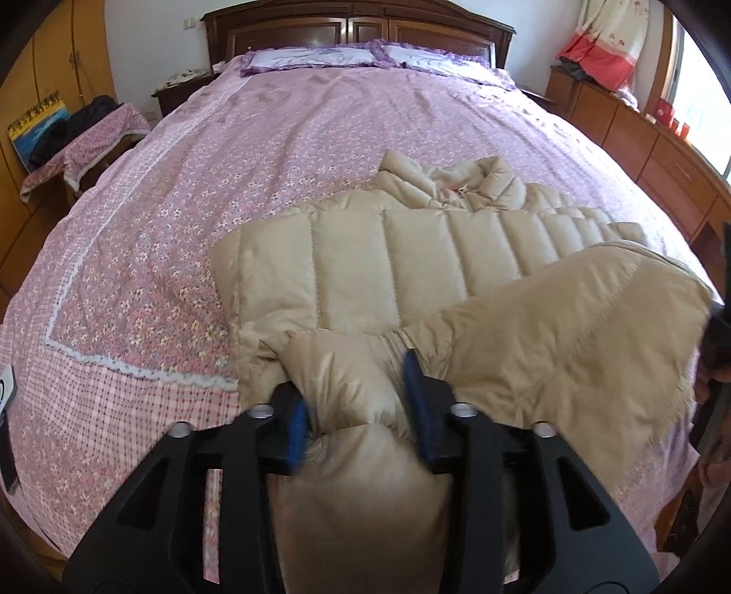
Which of point column 400, row 133 and point column 483, row 77 is at the front, depth-wise?
point column 400, row 133
Any pink flowered bed in view? Write 1 for yes and 0 for no.
1
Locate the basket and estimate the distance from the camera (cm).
not in this picture
Give a pixel on the beige puffer jacket, and its distance along the optical axis in cm.
column 389, row 265, 16.6 cm
How far is point column 279, row 379 located from point column 366, row 352, in cm?
3.9 cm
